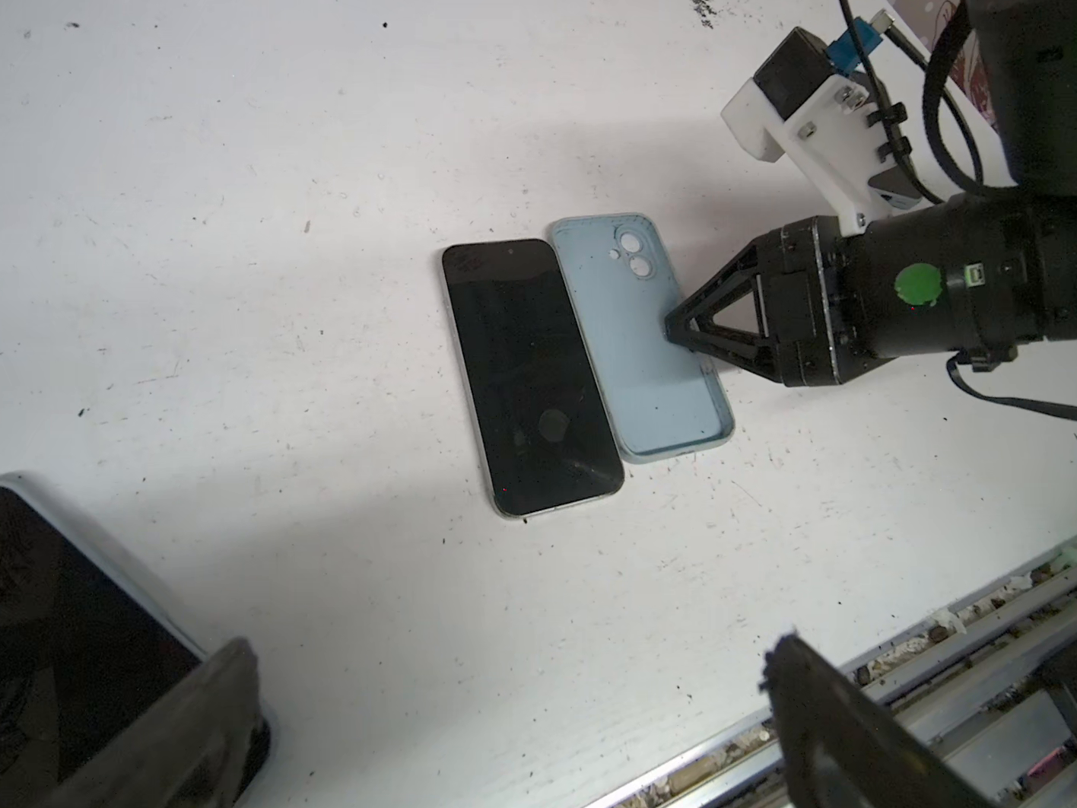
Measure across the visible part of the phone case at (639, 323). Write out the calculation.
Real span ≈ 15.3 cm
Endpoints: (605, 216), (682, 453)
Span in pixels = √((682 - 605)² + (453 - 216)²) = 249 px
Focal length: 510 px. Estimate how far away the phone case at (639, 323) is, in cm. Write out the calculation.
Distance = focal length × real span / span in pixels = 510 × 15.3 / 249 = 31.3 cm
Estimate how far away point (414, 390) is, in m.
0.264
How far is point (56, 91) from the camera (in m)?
0.287
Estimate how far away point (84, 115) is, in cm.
28.5
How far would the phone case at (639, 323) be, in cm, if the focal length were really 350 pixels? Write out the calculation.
Distance = focal length × real span / span in pixels = 350 × 15.3 / 249 = 21.5 cm
